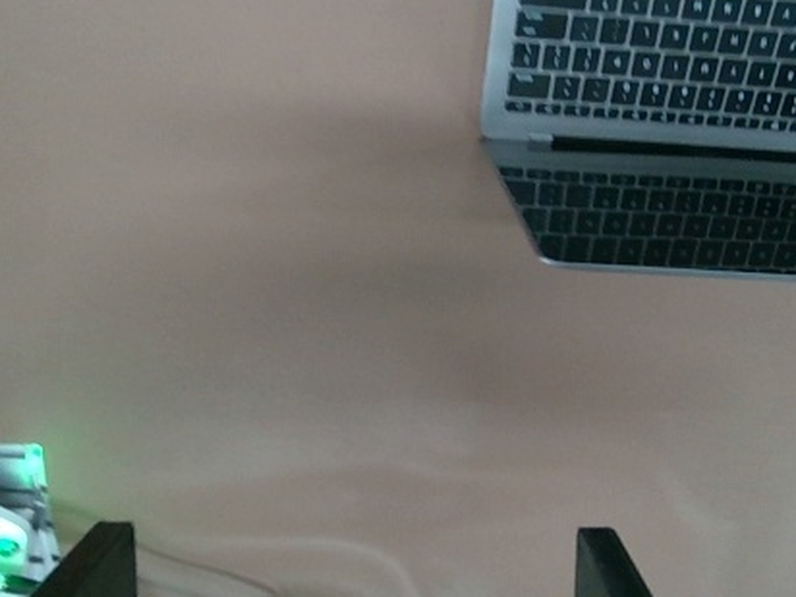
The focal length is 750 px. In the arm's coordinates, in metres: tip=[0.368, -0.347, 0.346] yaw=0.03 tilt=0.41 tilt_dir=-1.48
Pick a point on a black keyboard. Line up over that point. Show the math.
Black keyboard: pixel (642, 37)
Going straight down, the gripper lands at: (370, 93)
Error right in the image ~ 0.168 m
Error up in the image ~ 0.031 m
Image right, in the arm's axes = (cos(yaw), sin(yaw)) = (cos(0.03), sin(0.03)) = (1.000, 0.030)
Image up, in the arm's axes = (-sin(yaw), cos(yaw)) = (-0.030, 1.000)
Move = error right * image right + error up * image up = 0.168 * (1.000, 0.030) + 0.031 * (-0.030, 1.000) = (0.167, 0.036) m
Target = tip + move = (0.368, -0.347) + (0.167, 0.036) = (0.535, -0.311) m
Distance to move = sqrt(0.167**2 + 0.036**2) = 0.171 m
Lined up already (within 0.02 m)? 0.171 >= 0.02, so no
